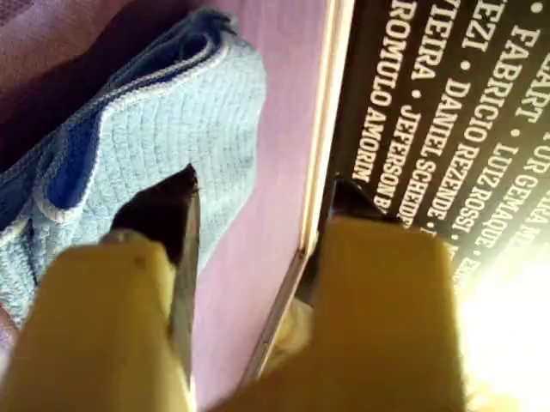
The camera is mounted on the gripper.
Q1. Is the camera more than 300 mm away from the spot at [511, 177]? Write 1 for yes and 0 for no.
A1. 1

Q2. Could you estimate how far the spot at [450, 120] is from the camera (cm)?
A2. The camera is 58.0 cm from the spot at [450, 120].

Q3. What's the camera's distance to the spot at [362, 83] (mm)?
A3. Estimated at 591 mm.

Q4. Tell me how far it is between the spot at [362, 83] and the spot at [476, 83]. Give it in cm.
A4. 13.7 cm or so.

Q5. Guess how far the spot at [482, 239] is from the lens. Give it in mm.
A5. Somewhere near 715 mm.

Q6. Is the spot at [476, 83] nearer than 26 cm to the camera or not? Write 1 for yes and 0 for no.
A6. 0

